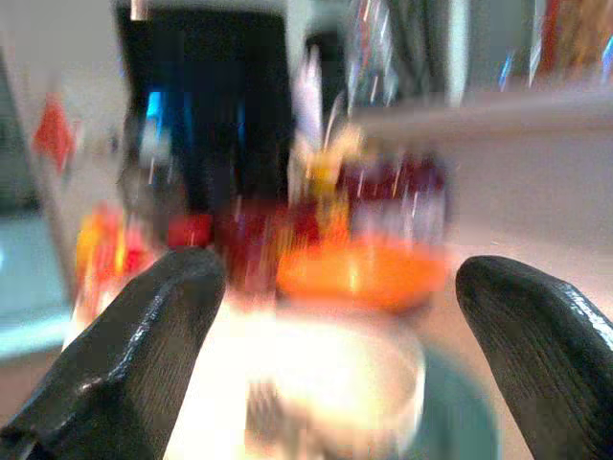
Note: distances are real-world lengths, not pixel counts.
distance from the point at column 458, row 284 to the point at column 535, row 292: 3.1 centimeters.
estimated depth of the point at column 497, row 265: 8.9 centimeters.
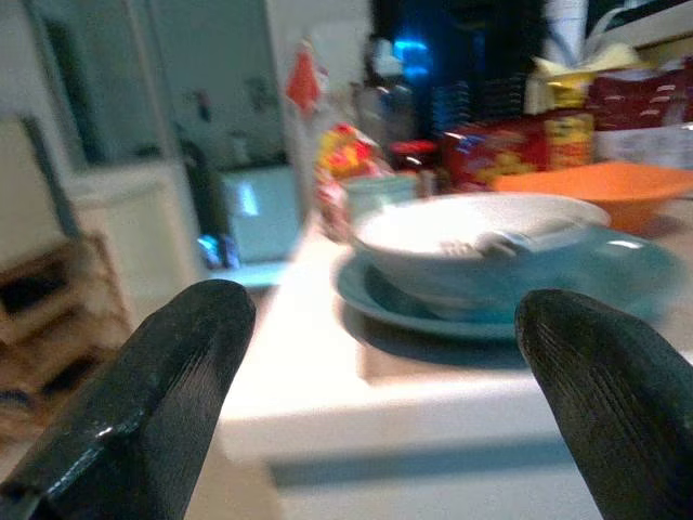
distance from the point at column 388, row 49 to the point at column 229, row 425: 61.1 centimeters.
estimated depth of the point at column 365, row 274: 32.5 centimeters.
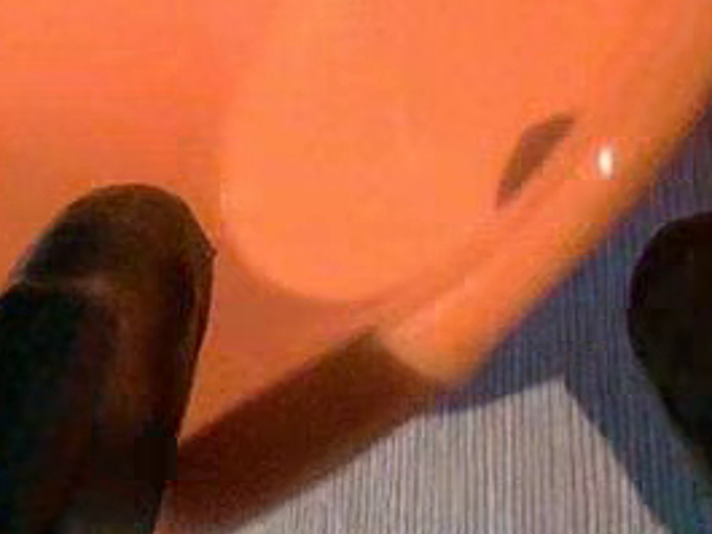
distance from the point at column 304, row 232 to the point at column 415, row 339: 9.6 centimeters.
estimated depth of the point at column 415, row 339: 8.7 centimeters.
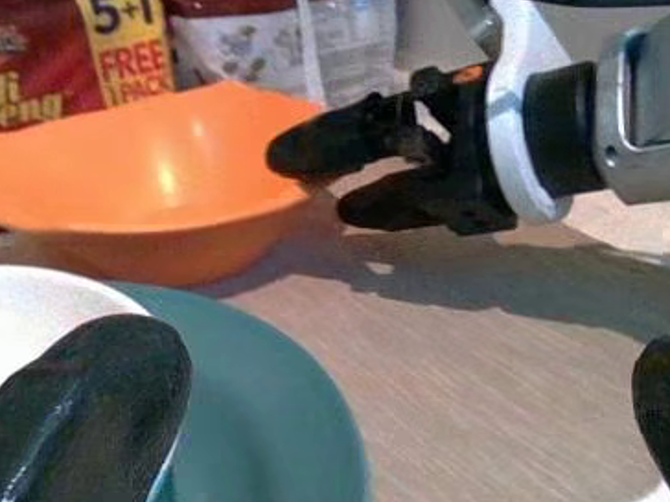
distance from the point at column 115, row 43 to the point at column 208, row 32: 5.6 centimeters.
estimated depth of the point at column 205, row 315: 27.6 centimeters.
